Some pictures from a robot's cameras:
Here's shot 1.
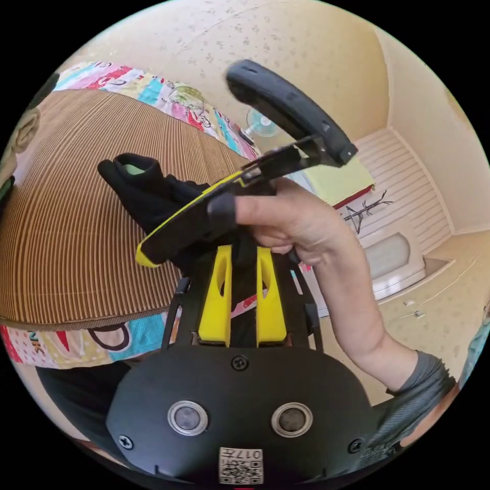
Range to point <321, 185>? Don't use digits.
Two hundred centimetres.

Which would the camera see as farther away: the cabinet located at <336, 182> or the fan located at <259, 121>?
The cabinet.

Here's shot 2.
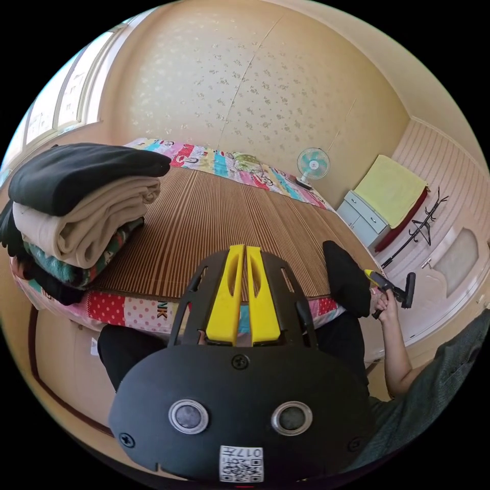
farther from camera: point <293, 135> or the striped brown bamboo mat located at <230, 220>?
Point <293, 135>.

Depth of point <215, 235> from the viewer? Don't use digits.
Fifty-three centimetres.

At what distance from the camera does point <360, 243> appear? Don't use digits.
One hundred four centimetres.

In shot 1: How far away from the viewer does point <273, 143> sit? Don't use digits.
One hundred seventy-five centimetres.

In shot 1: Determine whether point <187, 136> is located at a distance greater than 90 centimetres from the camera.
No.

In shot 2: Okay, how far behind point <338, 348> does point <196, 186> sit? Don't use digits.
Twenty-nine centimetres.

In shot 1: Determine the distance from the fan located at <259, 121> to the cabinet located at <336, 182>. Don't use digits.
One hundred forty-nine centimetres.

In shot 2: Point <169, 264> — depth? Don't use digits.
Thirty-seven centimetres.

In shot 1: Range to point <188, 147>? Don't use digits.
Fifty-one centimetres.

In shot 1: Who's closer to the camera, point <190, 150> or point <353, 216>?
Point <190, 150>.

